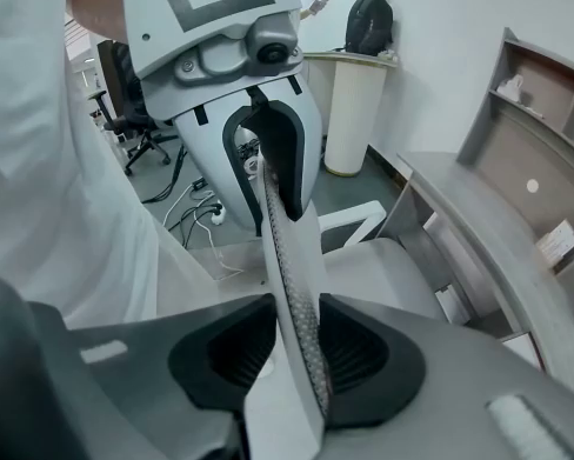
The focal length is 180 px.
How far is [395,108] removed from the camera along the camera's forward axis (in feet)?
2.972

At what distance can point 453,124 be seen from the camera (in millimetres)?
575

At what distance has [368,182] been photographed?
1129mm

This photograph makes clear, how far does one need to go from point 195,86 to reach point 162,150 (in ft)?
5.595

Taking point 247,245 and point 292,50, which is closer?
point 292,50

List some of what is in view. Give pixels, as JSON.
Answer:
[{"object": "backrest", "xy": [288, 284]}]

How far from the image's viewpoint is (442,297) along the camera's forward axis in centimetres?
63.6

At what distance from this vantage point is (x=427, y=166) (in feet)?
1.657

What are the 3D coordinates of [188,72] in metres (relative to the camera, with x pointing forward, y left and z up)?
(0.062, 0.051, 0.077)

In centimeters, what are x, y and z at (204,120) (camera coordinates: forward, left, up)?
(8.5, 4.9, 6.1)

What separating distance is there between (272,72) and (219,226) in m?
0.886

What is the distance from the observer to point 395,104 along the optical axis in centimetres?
89.1

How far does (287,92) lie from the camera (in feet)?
0.307

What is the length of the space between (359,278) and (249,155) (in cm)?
102.4

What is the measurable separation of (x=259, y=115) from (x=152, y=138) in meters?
1.810

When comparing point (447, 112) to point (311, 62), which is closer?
point (447, 112)

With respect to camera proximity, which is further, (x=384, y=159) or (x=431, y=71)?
(x=384, y=159)

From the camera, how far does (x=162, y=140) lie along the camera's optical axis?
5.050 ft
